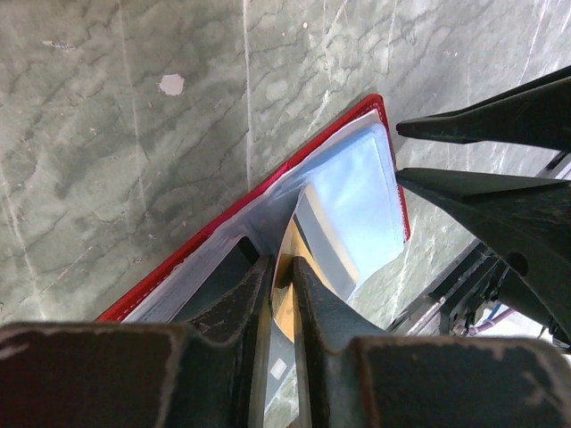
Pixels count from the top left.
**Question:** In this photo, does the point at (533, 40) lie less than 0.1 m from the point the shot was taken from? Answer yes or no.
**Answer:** No

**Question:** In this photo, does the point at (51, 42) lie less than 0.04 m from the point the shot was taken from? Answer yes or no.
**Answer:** No

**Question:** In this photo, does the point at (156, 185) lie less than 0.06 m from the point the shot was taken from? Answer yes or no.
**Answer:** No

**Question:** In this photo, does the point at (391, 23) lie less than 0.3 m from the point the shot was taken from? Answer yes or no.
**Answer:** Yes

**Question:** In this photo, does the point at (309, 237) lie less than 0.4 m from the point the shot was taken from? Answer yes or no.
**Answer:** Yes

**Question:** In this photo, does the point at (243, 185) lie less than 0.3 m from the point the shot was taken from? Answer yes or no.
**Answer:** Yes

